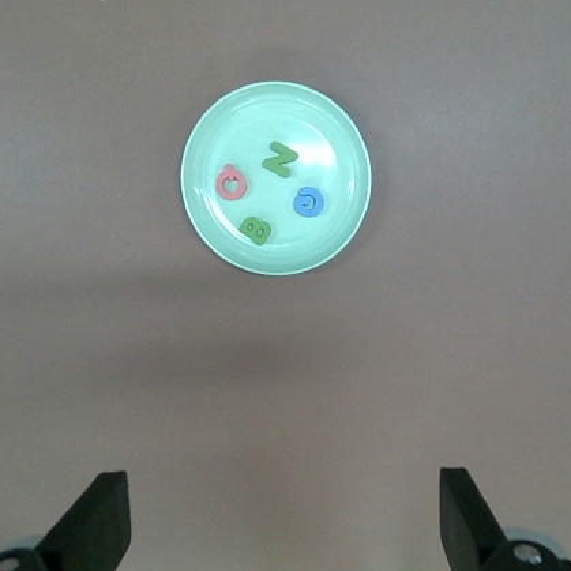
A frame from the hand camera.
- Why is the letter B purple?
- It's not purple; the B is green.
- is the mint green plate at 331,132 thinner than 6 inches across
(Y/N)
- N
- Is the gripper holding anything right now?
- No, the gripper's fingers are open and aren't holding or touching anything.
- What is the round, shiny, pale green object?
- It is a plate.
